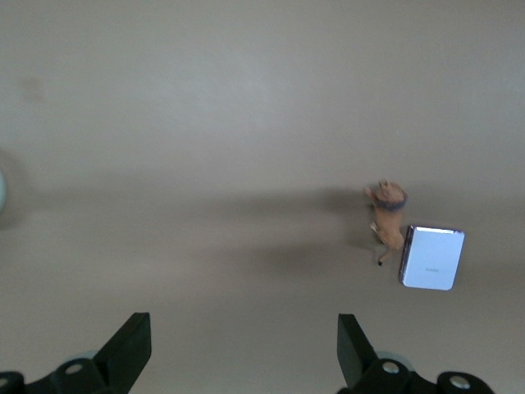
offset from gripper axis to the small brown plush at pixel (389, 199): right: 15.3cm / up: 4.6cm
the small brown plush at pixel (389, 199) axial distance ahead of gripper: 20.7cm
